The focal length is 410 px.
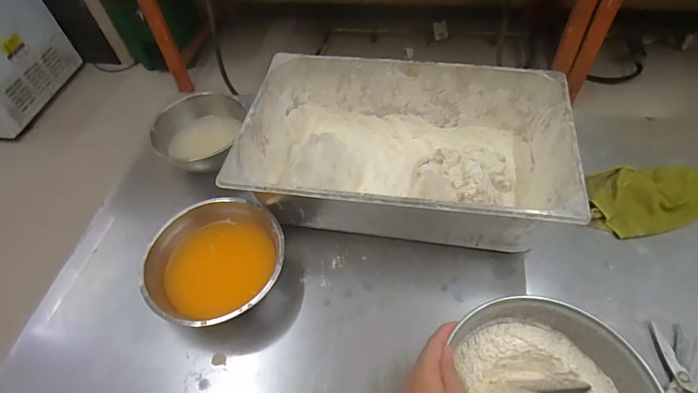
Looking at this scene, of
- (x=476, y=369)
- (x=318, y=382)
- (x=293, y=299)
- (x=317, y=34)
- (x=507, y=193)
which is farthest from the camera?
(x=317, y=34)

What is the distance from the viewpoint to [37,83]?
2.112 m

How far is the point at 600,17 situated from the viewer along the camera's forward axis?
1704 mm

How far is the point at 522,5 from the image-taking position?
2384mm

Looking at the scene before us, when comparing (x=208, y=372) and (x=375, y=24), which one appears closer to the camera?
(x=208, y=372)

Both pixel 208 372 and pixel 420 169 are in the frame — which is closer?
pixel 208 372

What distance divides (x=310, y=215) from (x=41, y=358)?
0.440 meters

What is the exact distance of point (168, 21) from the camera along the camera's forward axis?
2.048m

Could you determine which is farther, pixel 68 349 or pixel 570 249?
pixel 570 249

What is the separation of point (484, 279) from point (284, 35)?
2.321 meters

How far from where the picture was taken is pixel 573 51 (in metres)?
1.804

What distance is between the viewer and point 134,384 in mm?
576

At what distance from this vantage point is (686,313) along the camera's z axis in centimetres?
61.6

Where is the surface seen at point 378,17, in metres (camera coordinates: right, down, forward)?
(0.189, -1.136, 2.612)

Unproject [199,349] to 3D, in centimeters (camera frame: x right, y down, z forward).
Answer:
(-22.1, 22.5, 60.7)

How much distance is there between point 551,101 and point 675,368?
1.453ft

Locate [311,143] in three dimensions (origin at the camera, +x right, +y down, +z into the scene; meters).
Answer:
(-0.063, -0.089, 0.694)

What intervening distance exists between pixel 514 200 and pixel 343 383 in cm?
43.0

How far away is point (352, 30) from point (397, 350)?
231.5 centimetres

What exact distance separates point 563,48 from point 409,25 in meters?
0.999

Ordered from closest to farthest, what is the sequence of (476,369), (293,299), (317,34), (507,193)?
(476,369), (293,299), (507,193), (317,34)

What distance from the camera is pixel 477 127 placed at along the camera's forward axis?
0.824 m

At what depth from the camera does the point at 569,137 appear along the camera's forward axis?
64.1cm
